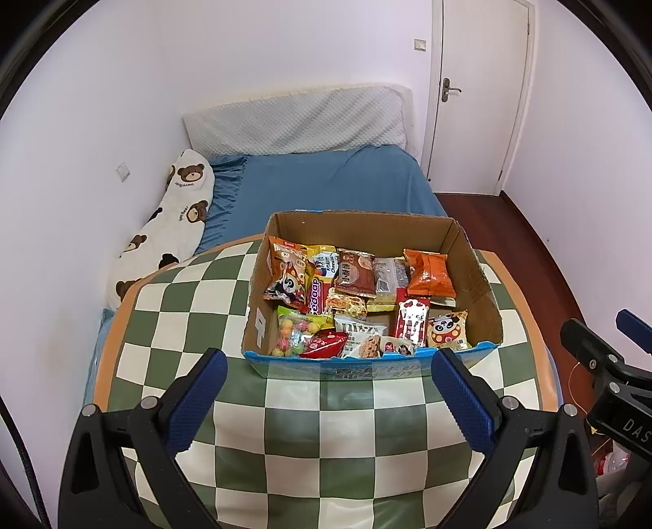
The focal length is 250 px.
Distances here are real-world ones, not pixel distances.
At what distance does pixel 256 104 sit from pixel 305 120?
343 mm

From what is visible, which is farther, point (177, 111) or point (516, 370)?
point (177, 111)

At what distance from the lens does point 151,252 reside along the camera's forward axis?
0.908m

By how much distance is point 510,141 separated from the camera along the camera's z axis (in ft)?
4.860

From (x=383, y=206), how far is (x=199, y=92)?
1439mm

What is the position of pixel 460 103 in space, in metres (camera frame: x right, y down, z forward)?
(0.966, -1.257, 1.308)

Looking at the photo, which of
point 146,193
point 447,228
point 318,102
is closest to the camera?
point 447,228

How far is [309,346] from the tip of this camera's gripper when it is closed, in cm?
22.0

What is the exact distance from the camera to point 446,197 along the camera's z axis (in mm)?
1926

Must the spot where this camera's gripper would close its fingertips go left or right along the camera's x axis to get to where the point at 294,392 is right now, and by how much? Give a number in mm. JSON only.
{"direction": "left", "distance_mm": 49}

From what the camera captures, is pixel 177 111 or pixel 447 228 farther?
pixel 177 111

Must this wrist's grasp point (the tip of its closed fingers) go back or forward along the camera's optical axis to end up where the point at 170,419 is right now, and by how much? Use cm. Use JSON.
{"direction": "back", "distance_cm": 7.2}

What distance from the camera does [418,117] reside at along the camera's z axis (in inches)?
56.73

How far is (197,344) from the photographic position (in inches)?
14.50

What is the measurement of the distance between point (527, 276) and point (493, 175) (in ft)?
3.386

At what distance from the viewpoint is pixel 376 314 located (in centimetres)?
40.7

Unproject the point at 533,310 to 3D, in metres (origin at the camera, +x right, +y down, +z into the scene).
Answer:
(1.332, 0.221, 1.205)

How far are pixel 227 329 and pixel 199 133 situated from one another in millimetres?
1642

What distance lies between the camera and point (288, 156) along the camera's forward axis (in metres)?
1.482

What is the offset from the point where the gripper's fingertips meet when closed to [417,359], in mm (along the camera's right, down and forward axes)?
(104, 61, 135)

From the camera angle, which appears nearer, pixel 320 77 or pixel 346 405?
pixel 346 405

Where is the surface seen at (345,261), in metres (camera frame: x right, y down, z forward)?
(0.029, -0.025, 0.413)

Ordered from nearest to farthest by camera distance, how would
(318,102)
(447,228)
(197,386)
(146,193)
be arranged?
(197,386) → (447,228) → (146,193) → (318,102)

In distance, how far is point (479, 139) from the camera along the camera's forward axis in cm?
152.4

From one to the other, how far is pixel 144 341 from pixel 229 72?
162.9cm

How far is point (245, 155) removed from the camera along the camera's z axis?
150.9 cm

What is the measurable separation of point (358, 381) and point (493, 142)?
7.213 feet
